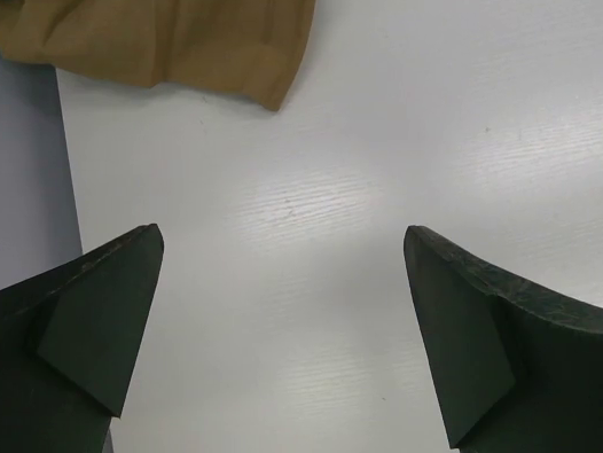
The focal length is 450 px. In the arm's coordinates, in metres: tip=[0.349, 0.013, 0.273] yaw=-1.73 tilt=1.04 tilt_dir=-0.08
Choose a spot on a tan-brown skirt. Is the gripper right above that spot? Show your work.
Tan-brown skirt: pixel (182, 6)
Spot straight below the gripper: (336, 243)
Error right in the picture ≈ -0.113 m
Error up in the picture ≈ 0.189 m
Picture right, in the arm's axes = (cos(yaw), sin(yaw)) = (cos(-1.73), sin(-1.73)) = (-0.159, -0.987)
Picture up, in the arm's axes = (-sin(yaw), cos(yaw)) = (0.987, -0.159)
Move = error right · picture right + error up · picture up = -0.113 · (-0.159, -0.987) + 0.189 · (0.987, -0.159) = (0.205, 0.081) m
Goal = tip + move = (0.349, 0.013) + (0.205, 0.081) = (0.554, 0.094) m
Length of the move = √(0.205² + 0.081²) = 0.220 m
Lined up (within 0.02 m)? 0.220 ≥ 0.02, so no
